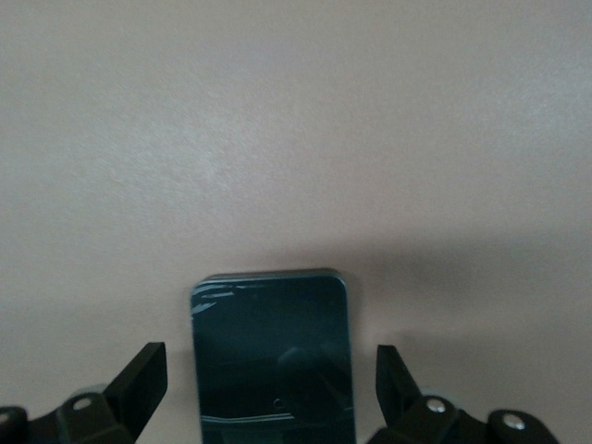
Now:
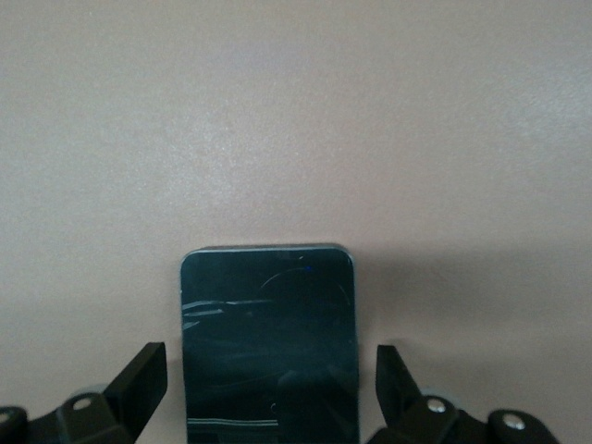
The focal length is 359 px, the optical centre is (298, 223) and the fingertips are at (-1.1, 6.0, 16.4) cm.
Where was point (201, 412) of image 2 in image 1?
[211, 410]
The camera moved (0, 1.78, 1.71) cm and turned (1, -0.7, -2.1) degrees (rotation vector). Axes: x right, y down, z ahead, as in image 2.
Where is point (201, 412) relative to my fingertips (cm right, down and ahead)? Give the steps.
In image 1: (211, 410)
Lens distortion: small
With the camera's turn undone = (211, 410) rotated by (-1, 0.7, 2.1) degrees = (208, 414)
Parallax in x = 208 - 201 = 7 px, too small to triangulate
Depth: about 14.6 cm
Right of the camera = (x - centre x) * depth / focal length = (201 - 298) * 14.6 / 359 = -3.9 cm
Down from the camera = (y - centre y) * depth / focal length = (412 - 223) * 14.6 / 359 = 7.7 cm
From the fingertips = (right, down, depth) - fingertips = (-3.9, 7.7, 14.6) - (-1.1, 6.0, 16.4) = (-2.8, 1.7, -1.8) cm
If I closed now, would that point be between the fingertips? maybe
